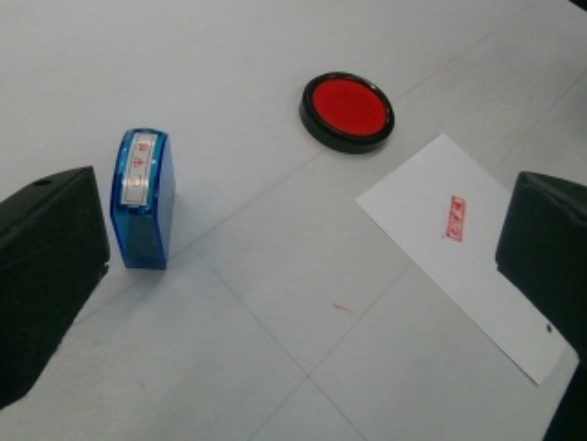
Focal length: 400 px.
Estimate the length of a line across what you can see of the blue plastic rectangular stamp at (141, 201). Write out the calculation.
Real span ≈ 6.9 cm
Endpoints: (136, 267), (148, 128)
Apparent span = sqrt((148 - 136)^2 + (267 - 128)^2) = 140 px
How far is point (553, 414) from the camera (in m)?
0.214
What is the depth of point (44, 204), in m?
0.069
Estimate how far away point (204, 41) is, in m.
0.303
